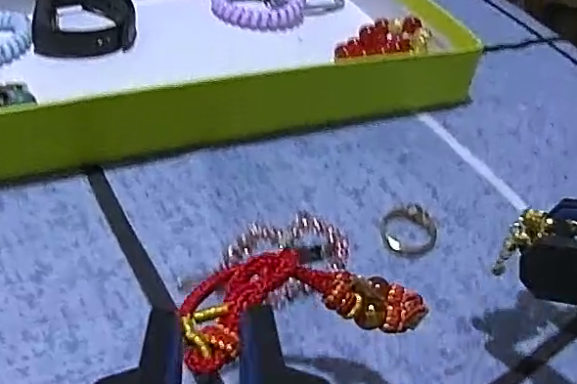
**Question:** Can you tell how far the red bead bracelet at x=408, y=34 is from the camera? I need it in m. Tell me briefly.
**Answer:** About 0.284 metres from the camera.

